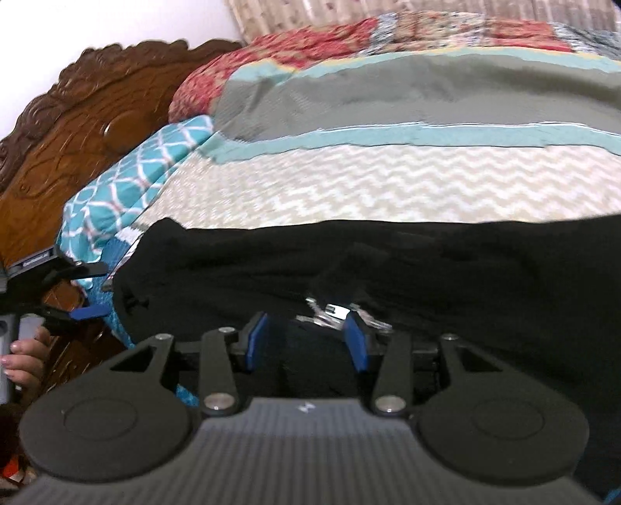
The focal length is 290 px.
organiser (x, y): Not in this picture
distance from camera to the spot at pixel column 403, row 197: 37 centimetres
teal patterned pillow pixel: column 124, row 183
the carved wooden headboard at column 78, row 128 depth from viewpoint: 70 centimetres
